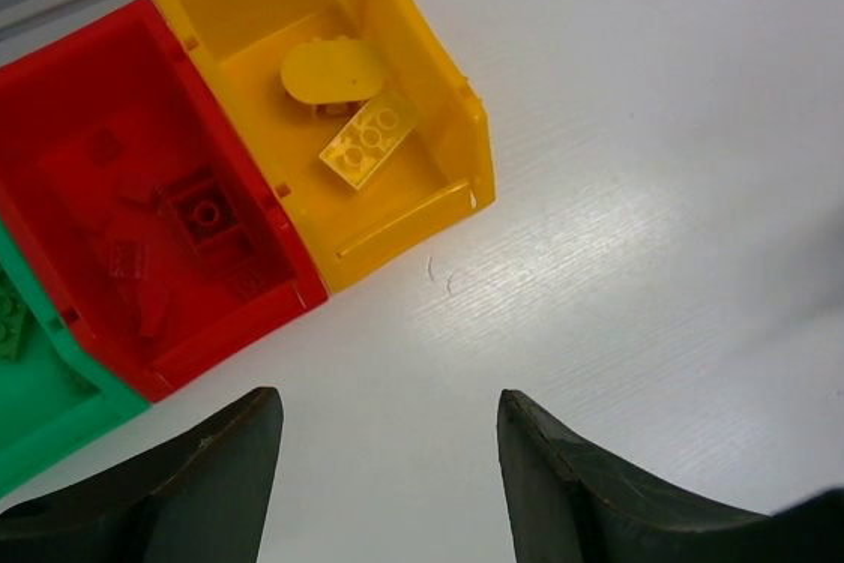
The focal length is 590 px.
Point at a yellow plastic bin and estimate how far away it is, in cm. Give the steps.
Pixel: (241, 20)
Endpoints: (244, 142), (429, 30)
Size in pixels = √((429 - 244)² + (142 - 30)²) = 216 px
Actual size ≈ 11.6 cm
Depth = focal length · actual size / size in pixels = 590 · 11.6 / 216 = 31.7 cm
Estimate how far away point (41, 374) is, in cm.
35.6
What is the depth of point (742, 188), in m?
0.415
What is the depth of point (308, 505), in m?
0.376
